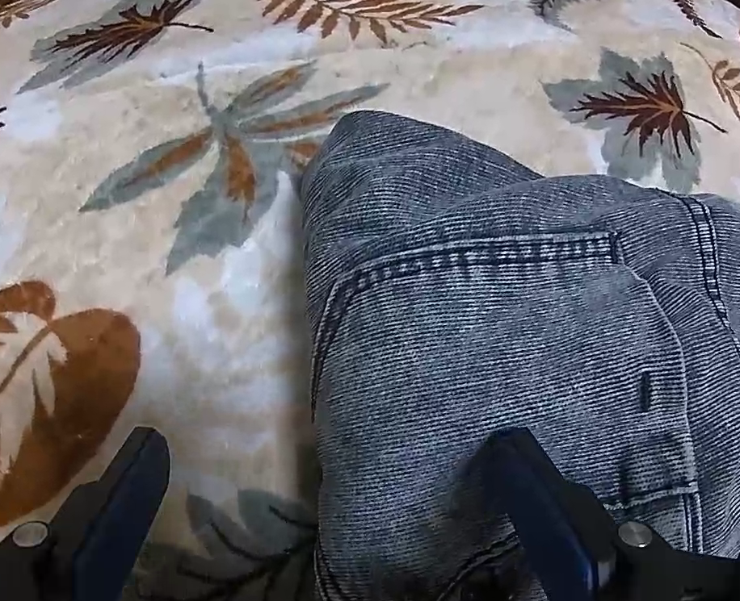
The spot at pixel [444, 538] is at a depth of 117 mm.
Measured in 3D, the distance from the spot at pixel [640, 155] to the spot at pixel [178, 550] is 313 mm.
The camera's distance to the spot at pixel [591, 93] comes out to 290 mm.
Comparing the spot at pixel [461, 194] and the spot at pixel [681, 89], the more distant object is the spot at pixel [681, 89].
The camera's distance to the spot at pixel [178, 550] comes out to 140 mm.
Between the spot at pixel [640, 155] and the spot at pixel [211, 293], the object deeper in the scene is the spot at pixel [640, 155].
